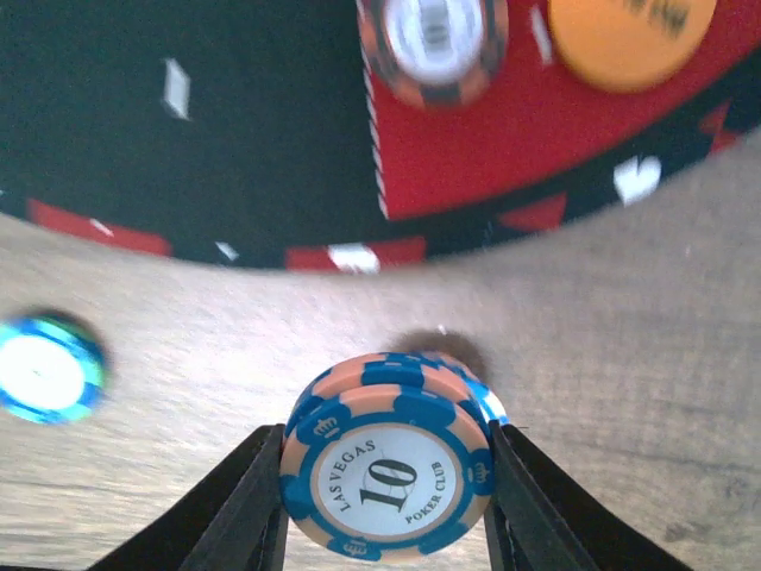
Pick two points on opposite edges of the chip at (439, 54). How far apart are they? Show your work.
Physical size ≈ 3.8 cm
Opposite edges: (364, 54), (504, 54)
Size in the image = 504 - 364 = 140 px
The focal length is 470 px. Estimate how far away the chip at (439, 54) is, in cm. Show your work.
Distance from the camera = focal length × physical size / size in the image = 470 × 3.8 / 140 = 12.8 cm
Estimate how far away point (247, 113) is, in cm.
14.5
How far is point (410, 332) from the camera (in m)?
0.166
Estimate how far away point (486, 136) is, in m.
0.147
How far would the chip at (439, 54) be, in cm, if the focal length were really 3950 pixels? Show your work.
Distance from the camera = focal length × physical size / size in the image = 3950 × 3.8 / 140 = 107.2 cm
